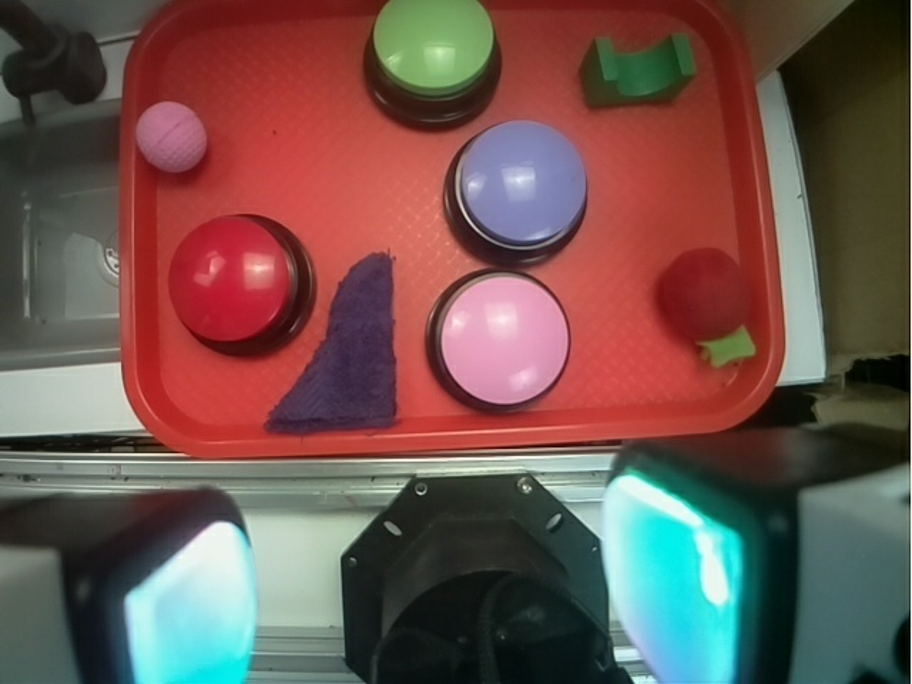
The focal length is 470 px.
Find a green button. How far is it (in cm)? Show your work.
Position in the image: (432, 43)
Endpoints: (375, 48), (492, 48)
Size in pixels = 492 - 375 = 117 px
Physical size ~ 7.3 cm
Depth = focal length * physical size / size in pixels = 470 * 7.3 / 117 = 29.3 cm
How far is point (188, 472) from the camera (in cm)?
31.2
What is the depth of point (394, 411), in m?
0.306
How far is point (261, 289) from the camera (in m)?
0.283
